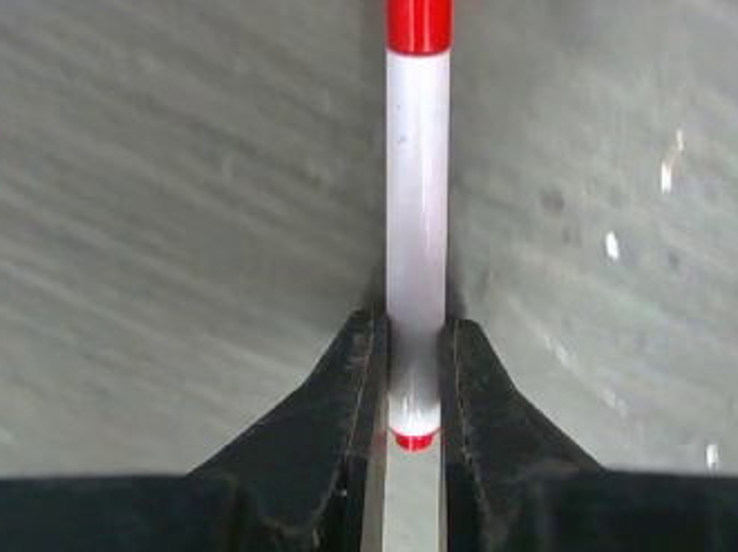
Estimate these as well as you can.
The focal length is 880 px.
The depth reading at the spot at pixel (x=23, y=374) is 0.154m.
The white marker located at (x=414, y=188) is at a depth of 0.126m.
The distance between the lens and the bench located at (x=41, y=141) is 0.132m.
